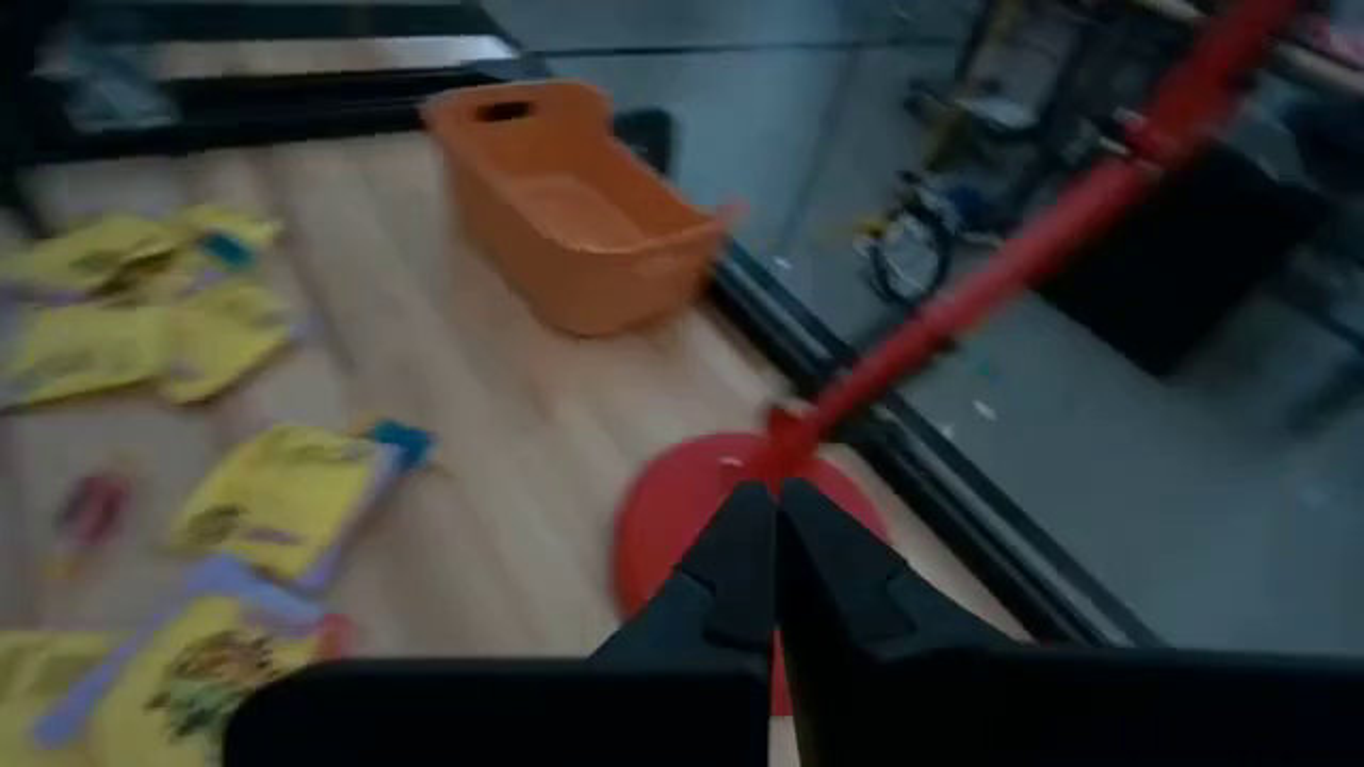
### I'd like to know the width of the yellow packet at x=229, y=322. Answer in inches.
2.6 inches

